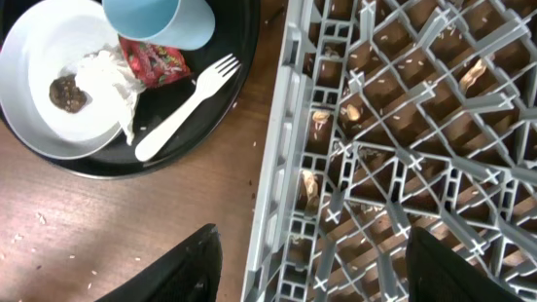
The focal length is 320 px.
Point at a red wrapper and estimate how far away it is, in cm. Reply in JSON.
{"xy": [157, 61], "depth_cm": 34.2}
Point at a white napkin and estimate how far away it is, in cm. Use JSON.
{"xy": [104, 74], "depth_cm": 34.5}
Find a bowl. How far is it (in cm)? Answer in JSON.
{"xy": [61, 30], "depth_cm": 38.0}
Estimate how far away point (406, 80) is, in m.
0.314
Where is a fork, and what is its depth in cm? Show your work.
Pixel: (219, 72)
Opposite edges: (136, 156), (233, 57)
Size in the image = sqrt((233 - 136)**2 + (156 - 57)**2) = 139 px
Physical size ~ 16.1 cm
Distance = focal length * physical size / size in the image = 320 * 16.1 / 139 = 37.1 cm
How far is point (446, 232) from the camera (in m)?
0.303
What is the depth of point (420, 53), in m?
0.308
